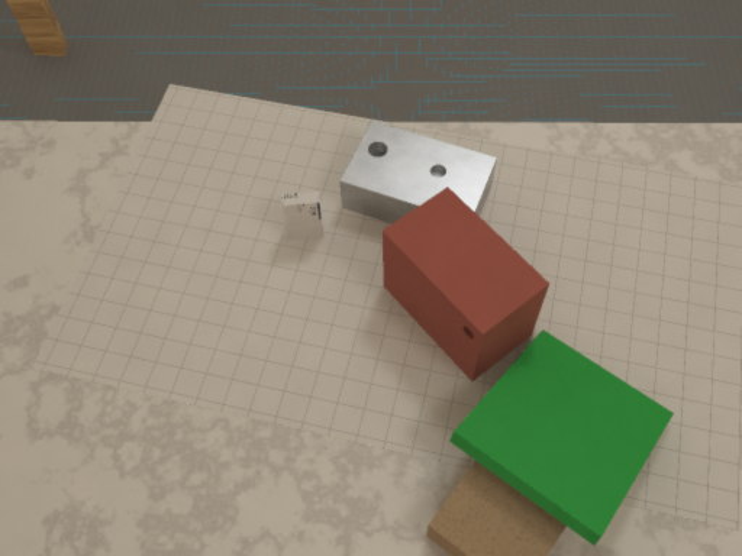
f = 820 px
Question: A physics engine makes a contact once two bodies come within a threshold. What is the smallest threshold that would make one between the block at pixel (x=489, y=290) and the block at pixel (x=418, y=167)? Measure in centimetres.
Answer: 0.5

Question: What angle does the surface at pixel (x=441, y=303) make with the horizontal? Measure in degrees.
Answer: 89

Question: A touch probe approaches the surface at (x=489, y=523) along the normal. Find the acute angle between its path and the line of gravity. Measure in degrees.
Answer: 0

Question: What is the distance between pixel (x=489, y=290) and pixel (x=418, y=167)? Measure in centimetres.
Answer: 17.8

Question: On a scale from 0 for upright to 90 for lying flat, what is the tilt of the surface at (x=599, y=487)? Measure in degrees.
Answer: 69

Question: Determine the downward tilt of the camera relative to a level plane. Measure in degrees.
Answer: 60

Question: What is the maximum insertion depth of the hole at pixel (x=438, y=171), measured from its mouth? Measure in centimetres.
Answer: 1.0

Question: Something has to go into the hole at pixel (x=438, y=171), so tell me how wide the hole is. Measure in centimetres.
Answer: 1.6

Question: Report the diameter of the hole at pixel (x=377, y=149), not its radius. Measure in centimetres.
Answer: 2.0

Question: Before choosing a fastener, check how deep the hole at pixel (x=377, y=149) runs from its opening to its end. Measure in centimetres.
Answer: 1.6

